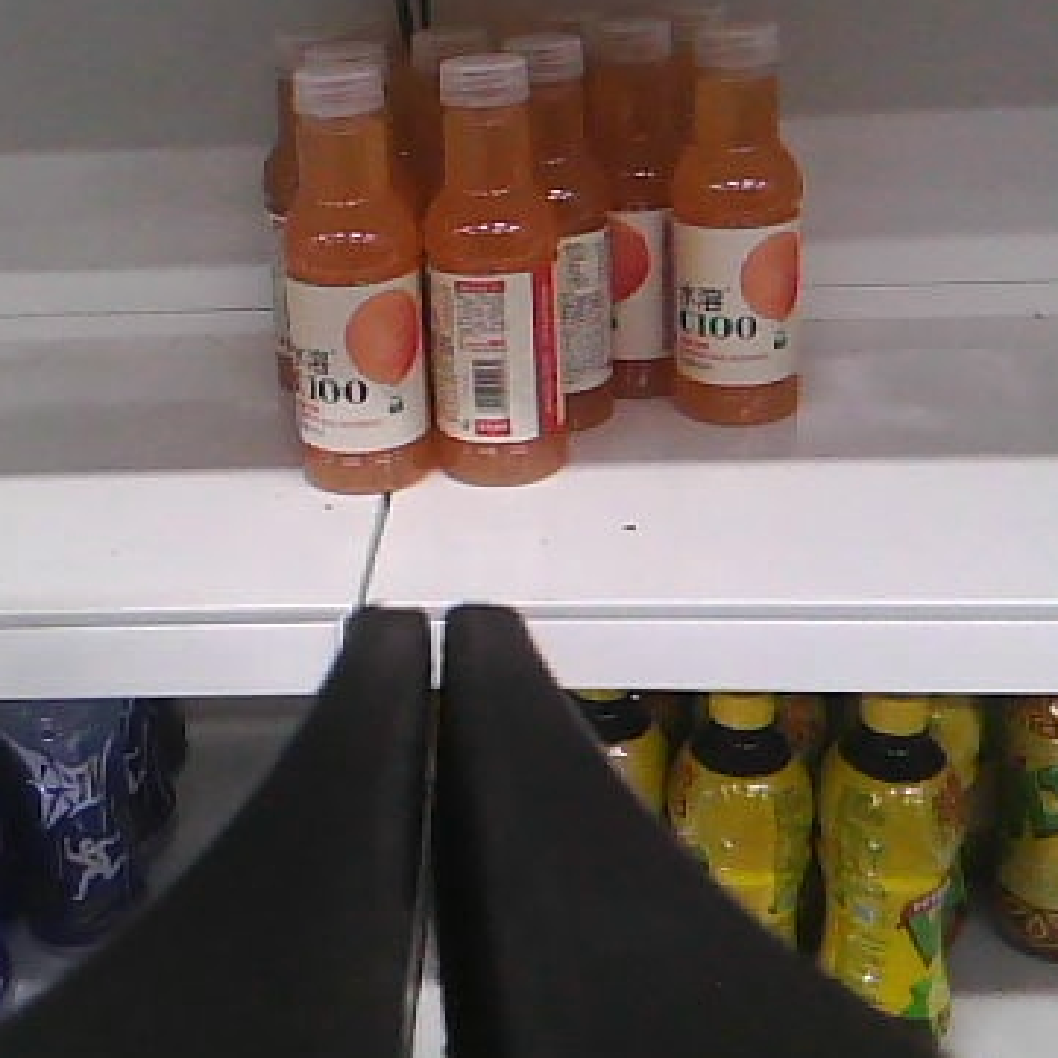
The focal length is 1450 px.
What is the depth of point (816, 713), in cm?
69.6
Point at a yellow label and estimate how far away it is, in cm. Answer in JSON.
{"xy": [886, 833], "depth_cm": 66.6}
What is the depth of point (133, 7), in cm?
85.2
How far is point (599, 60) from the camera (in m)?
0.732
